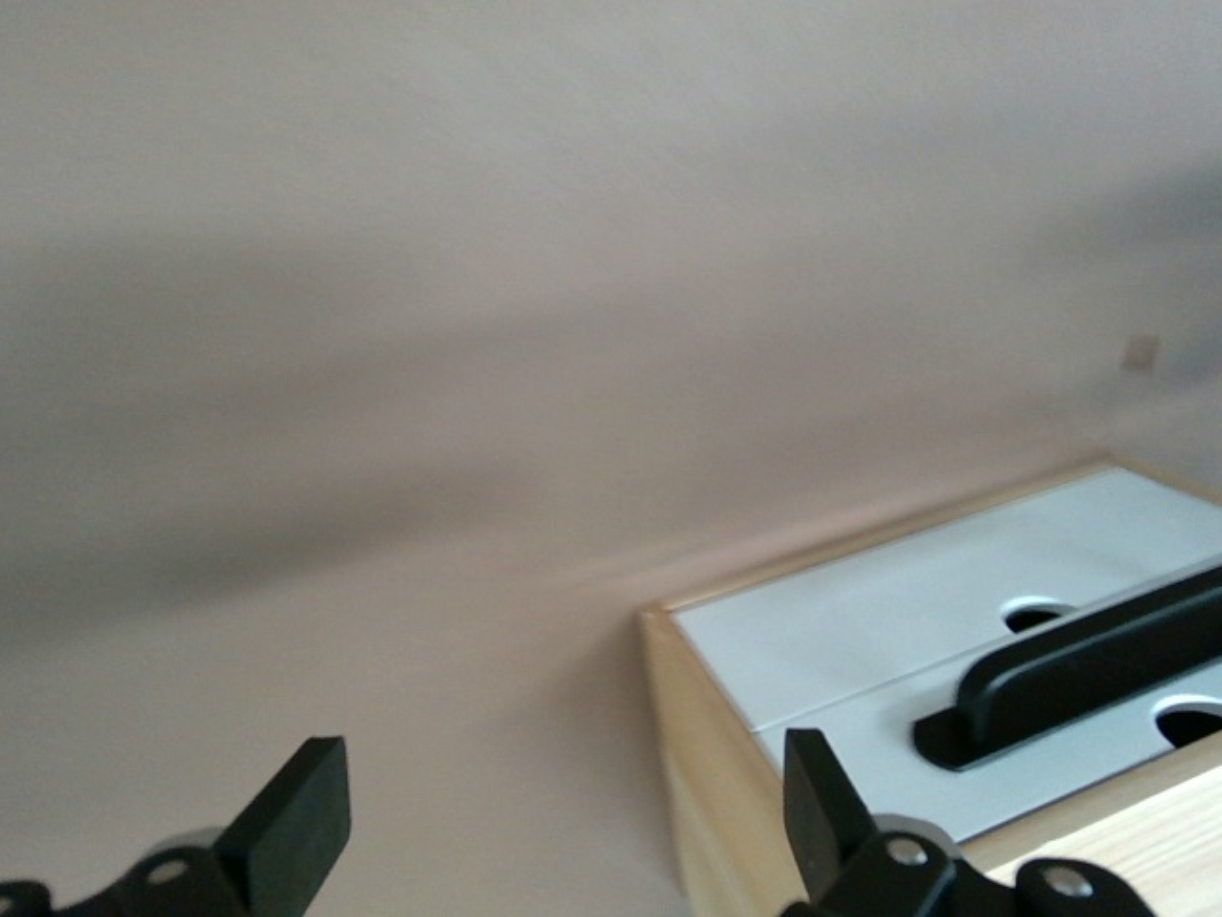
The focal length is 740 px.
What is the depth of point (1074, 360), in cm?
46.0
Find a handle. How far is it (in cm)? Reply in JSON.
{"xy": [1089, 669], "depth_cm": 30.1}
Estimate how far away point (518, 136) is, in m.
0.316
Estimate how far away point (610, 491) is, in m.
0.389
